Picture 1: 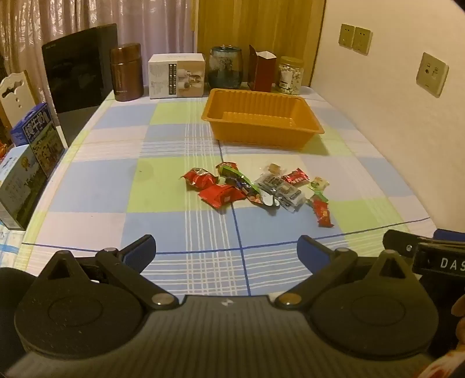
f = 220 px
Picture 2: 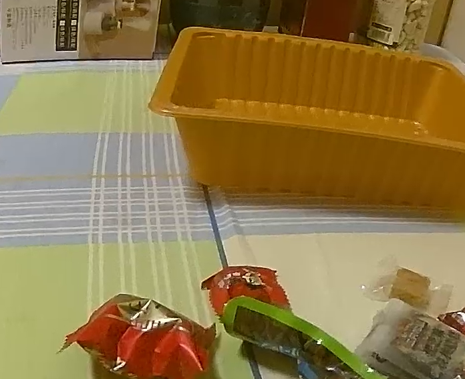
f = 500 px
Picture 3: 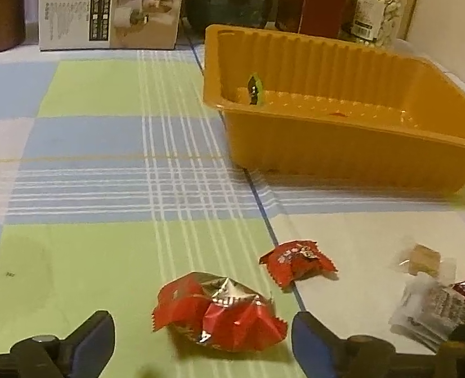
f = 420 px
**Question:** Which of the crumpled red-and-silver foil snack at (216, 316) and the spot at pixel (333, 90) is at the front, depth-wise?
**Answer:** The crumpled red-and-silver foil snack at (216, 316)

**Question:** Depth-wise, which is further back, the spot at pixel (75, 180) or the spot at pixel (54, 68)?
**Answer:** The spot at pixel (54, 68)

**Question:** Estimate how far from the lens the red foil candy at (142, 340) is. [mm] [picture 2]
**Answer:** 198 mm

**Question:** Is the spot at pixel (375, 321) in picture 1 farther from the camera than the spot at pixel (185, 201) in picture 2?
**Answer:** No

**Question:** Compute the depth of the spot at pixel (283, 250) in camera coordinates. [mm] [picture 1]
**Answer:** 306 mm

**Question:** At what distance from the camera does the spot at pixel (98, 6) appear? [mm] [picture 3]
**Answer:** 483 mm

